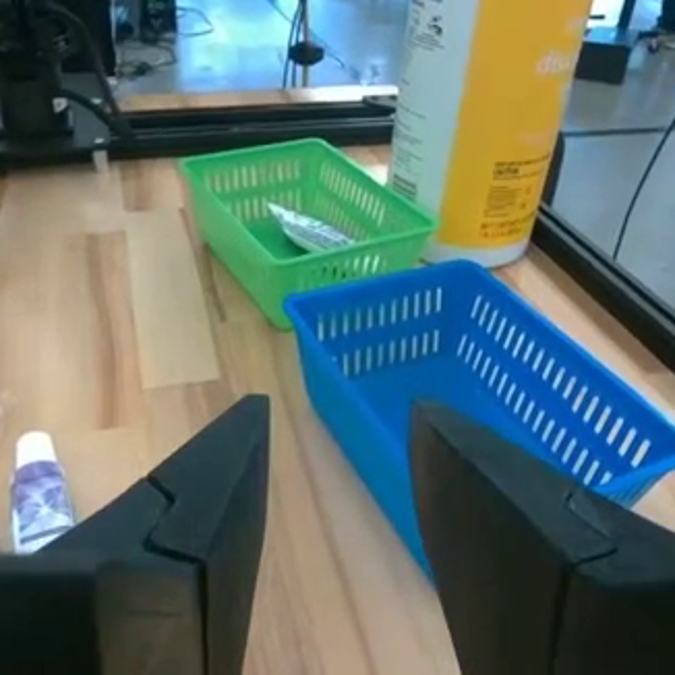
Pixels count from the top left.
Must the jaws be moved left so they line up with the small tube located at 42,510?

Yes

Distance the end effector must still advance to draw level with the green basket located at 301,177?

40.6 cm

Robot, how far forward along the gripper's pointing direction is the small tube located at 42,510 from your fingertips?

12.2 cm

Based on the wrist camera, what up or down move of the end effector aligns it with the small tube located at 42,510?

11.2 cm down

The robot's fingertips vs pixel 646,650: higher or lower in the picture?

Higher

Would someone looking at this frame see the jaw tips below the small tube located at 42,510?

No

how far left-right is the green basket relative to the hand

0.2 cm left

